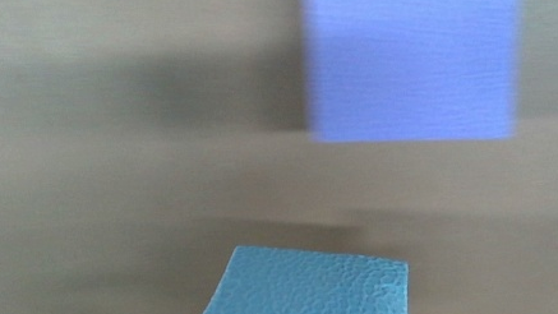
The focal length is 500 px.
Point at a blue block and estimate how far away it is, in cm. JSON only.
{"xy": [413, 10], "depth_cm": 13.8}
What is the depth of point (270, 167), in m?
0.21
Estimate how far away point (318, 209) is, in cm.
21.6
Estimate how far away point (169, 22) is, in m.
0.20
